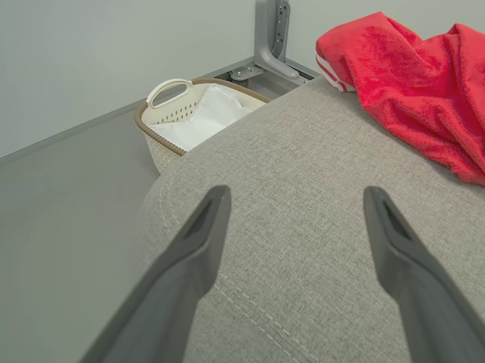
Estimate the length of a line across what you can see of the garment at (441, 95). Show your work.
Physical span: about 10.8 cm
Opposite edges: (417, 148), (473, 30)
Span in the image = sqrt((473 - 417)^2 + (148 - 30)^2) = 131 px
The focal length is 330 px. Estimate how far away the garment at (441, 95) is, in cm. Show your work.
Depth = focal length * physical span / span in the image = 330 * 10.8 / 131 = 27.2 cm
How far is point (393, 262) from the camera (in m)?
0.083
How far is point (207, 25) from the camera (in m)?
0.797
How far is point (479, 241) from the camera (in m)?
0.210
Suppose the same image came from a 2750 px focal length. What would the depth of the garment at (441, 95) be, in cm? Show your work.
Depth = focal length * physical span / span in the image = 2750 * 10.8 / 131 = 226.7 cm
